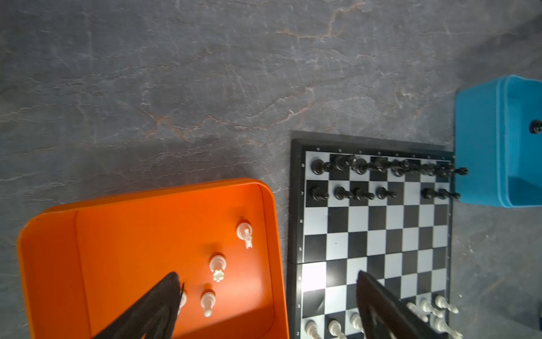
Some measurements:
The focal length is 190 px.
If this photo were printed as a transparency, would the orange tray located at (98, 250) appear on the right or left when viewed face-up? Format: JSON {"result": "left"}
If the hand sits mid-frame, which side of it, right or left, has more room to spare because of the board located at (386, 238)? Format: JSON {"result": "left"}
